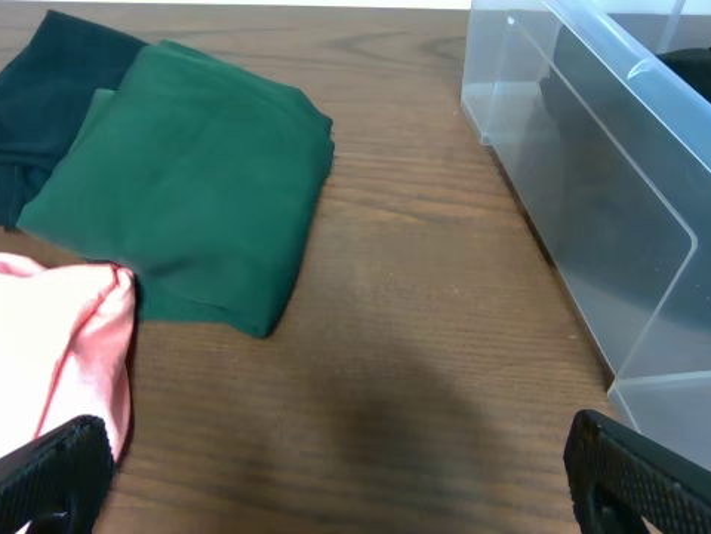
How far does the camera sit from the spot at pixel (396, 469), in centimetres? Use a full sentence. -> Looking through the camera, the spot at pixel (396, 469) is about 21.2 centimetres away.
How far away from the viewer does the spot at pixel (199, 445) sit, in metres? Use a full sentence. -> The range from the camera to the spot at pixel (199, 445) is 0.214 metres.
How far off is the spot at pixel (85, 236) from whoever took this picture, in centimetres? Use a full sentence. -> The spot at pixel (85, 236) sits 21.4 centimetres from the camera.
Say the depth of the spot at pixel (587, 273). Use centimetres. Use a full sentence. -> The spot at pixel (587, 273) sits 25.0 centimetres from the camera.
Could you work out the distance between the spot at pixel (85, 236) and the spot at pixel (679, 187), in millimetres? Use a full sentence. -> The distance from the spot at pixel (85, 236) to the spot at pixel (679, 187) is 233 millimetres.
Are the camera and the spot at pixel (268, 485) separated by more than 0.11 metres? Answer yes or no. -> yes
